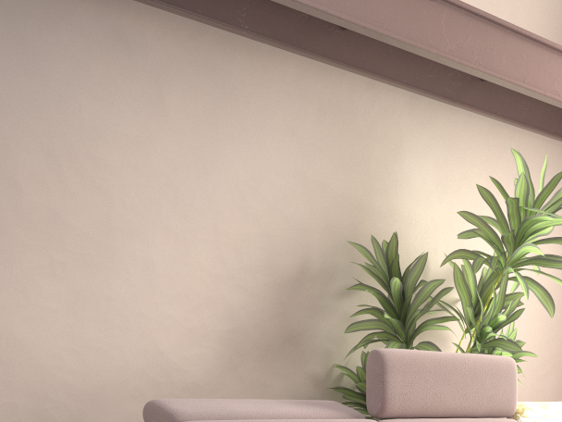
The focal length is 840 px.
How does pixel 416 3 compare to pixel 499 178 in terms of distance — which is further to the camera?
pixel 499 178

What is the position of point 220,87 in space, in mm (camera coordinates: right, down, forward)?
(-233, -471, 3693)

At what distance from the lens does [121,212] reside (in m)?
3.50

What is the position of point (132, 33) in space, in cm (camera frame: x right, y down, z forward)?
(-54, -62, 349)

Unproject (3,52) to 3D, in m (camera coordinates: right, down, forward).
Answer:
(-0.94, -0.50, 3.25)

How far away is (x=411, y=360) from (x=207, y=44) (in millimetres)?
1483

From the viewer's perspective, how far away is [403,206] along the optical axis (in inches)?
168

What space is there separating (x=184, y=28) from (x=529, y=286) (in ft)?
5.87

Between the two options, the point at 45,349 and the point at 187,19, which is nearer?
the point at 45,349

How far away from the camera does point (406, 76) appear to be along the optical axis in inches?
164

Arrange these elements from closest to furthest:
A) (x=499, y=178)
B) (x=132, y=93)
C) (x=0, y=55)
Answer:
1. (x=0, y=55)
2. (x=132, y=93)
3. (x=499, y=178)

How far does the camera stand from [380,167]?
416 centimetres

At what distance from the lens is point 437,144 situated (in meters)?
4.34

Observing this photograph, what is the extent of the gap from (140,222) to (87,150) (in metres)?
0.33

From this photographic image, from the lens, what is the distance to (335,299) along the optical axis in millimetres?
4080

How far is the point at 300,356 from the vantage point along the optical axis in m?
4.00

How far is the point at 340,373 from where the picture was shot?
13.6 feet

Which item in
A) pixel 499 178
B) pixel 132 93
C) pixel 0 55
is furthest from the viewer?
pixel 499 178

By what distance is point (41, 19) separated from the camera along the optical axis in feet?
10.9

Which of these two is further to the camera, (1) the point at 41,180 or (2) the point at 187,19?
(2) the point at 187,19

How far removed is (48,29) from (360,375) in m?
1.90

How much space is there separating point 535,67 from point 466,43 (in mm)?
404

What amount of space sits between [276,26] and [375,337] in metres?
1.39
